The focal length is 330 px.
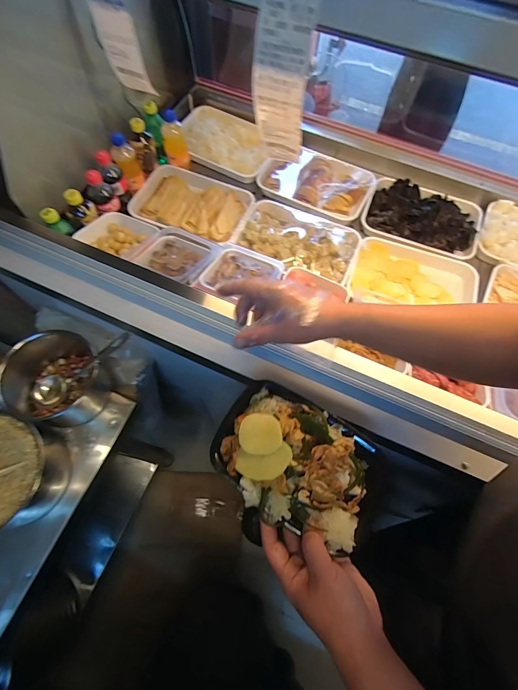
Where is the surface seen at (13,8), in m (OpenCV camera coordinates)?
(-0.706, -0.969, 0.961)

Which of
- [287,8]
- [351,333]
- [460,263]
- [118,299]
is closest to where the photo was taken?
[287,8]

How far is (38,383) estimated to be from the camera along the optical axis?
619 mm

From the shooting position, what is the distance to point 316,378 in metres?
0.536

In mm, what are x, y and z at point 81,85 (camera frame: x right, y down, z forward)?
(-585, -857, 1101)

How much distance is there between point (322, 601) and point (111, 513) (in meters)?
1.155

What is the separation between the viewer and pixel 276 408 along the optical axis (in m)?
0.441

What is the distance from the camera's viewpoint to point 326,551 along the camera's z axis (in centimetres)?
36.3

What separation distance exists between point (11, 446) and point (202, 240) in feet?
1.806

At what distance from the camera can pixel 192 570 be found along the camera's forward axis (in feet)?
3.716

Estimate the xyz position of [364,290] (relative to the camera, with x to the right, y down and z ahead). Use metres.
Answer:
(0.256, -0.134, 0.812)

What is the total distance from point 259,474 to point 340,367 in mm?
234

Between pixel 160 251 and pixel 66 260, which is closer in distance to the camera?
pixel 66 260

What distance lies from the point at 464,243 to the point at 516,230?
15.2 centimetres

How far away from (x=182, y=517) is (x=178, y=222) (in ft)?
3.409

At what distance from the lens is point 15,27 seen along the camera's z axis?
3.313 ft

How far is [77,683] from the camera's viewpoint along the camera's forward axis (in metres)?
0.896

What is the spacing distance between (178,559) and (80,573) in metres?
0.319

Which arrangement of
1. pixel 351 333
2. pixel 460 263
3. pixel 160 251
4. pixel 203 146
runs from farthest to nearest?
pixel 203 146 → pixel 460 263 → pixel 160 251 → pixel 351 333

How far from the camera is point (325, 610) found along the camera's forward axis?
1.093 ft

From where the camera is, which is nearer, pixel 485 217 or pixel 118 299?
pixel 118 299

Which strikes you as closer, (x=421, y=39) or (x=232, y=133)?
(x=421, y=39)

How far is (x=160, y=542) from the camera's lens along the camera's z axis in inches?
46.27
